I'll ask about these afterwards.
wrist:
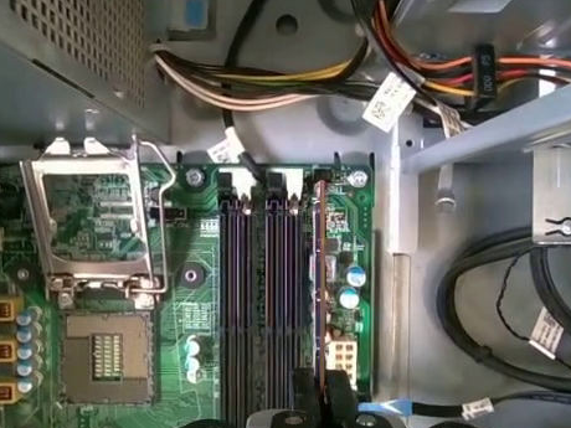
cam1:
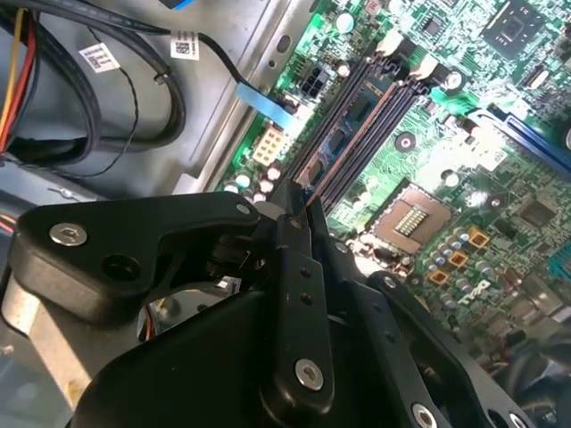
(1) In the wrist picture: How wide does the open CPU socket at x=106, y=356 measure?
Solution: The estimated width of the open CPU socket at x=106, y=356 is 0.039 m.
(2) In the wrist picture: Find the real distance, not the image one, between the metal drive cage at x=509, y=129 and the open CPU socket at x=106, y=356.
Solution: The estimated distance from the open CPU socket at x=106, y=356 to the metal drive cage at x=509, y=129 is 0.185 m.
